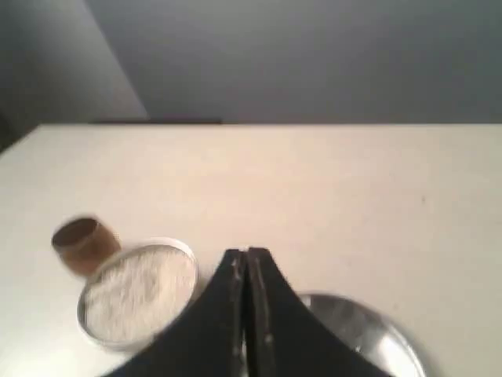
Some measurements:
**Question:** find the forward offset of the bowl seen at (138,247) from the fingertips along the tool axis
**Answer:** Estimated 318 millimeters.

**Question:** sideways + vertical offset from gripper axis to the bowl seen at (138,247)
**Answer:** Shift 134 millimeters left and 183 millimeters down.

